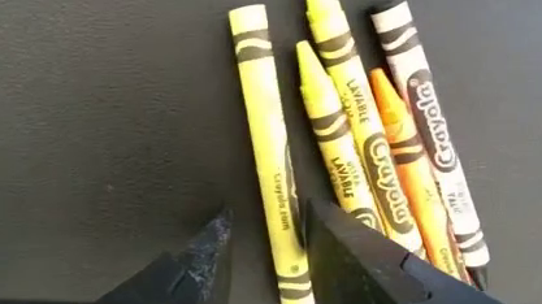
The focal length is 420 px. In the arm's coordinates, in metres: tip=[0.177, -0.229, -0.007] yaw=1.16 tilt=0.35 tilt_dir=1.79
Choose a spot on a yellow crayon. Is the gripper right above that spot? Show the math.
Yellow crayon: at (269, 166)
Spot straight below the gripper: (258, 217)
Error right in the image: about 0.000 m
Error up in the image: about 0.014 m
Image right, in the arm's axes = (cos(yaw), sin(yaw)) = (cos(1.16), sin(1.16)) = (0.399, 0.917)
Image up, in the arm's axes = (-sin(yaw), cos(yaw)) = (-0.917, 0.399)
Move = error right * image right + error up * image up = 0.000 * (0.399, 0.917) + 0.014 * (-0.917, 0.399) = (-0.013, 0.006) m
Goal = tip + move = (0.177, -0.229) + (-0.013, 0.006) = (0.164, -0.223) m
Length of the move = sqrt((-0.013)^2 + 0.006^2) = 0.014 m
Lined up (within 0.02 m)? 0.014 < 0.02, so yes
